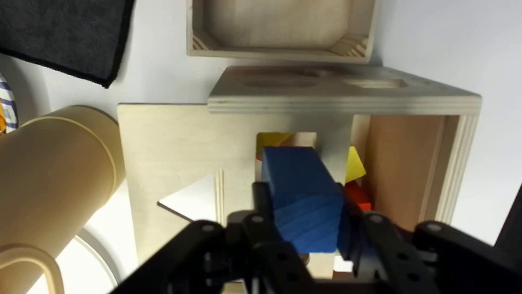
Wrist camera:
If the blue block at (306, 192) were mistakenly moved to exactly where the tall beige bottle at (24, 187) is, would it shift to the left or right? Left
After mirroring the image left-to-right, would the tall beige bottle at (24, 187) sit to the left or right of the blue block at (306, 192)? Right
